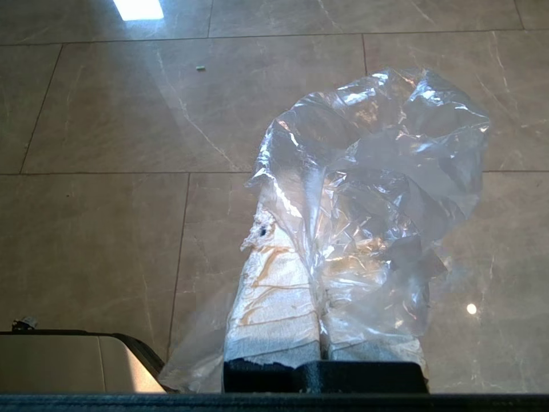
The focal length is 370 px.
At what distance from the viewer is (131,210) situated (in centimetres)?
78.2

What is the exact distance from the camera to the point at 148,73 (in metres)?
0.929

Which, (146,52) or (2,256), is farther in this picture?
(146,52)

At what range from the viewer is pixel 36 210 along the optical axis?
793mm

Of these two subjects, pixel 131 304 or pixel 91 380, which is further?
pixel 131 304

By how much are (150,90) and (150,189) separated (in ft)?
0.915

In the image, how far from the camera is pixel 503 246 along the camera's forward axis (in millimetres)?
715

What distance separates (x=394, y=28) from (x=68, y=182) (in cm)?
88.7

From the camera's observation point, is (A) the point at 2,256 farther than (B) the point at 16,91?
No

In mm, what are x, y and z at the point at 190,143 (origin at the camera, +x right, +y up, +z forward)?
(-195, 142, 839)

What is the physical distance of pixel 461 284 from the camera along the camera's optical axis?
691 mm

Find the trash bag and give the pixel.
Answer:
(372, 189)

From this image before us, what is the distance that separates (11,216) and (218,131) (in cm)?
49.2

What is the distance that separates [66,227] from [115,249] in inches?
5.09

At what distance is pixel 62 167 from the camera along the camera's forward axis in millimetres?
831

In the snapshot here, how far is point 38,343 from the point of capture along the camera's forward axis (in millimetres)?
439

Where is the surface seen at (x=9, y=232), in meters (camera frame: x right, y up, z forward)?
(-0.574, -0.056, 0.776)

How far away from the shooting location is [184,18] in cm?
100.3
